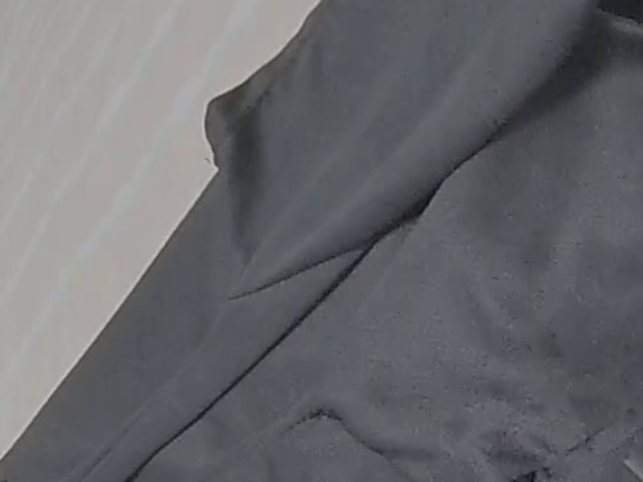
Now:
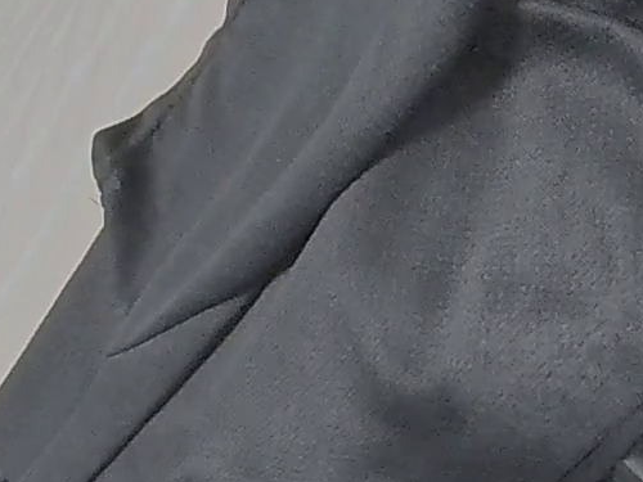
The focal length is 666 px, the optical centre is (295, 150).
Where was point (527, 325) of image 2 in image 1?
[613, 287]
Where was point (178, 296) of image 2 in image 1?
[299, 249]
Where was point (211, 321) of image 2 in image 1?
[329, 271]
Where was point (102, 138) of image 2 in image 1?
[215, 105]
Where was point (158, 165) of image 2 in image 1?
[268, 129]
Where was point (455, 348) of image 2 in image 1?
[556, 302]
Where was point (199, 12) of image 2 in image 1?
out of view
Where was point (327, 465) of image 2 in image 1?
[447, 393]
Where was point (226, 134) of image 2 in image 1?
[336, 105]
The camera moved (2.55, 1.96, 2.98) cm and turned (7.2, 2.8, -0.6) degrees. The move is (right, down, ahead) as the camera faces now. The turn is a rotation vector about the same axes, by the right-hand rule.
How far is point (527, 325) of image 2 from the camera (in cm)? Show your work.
Match in image 1: (613, 287)
Lens distortion: too large to triangulate
Depth by eye: about 11.7 cm
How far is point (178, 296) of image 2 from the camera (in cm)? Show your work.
Match in image 1: (299, 249)
Lens distortion: small
Without the rotation = (299, 249) rotated by (-7.2, -2.8, 0.6) degrees = (265, 337)
Shift in x = 265 - 178 = 87 px
Pixels from centre = 265 - 295 = -30 px
Depth = (focal length * move right - pixels from centre * move ahead) / shift = (666 * 2.55 - (-30) * 2.98) / 87 = (1698.3 - (-89.4)) / 87 = 1787.7 / 87 = 20.5 cm
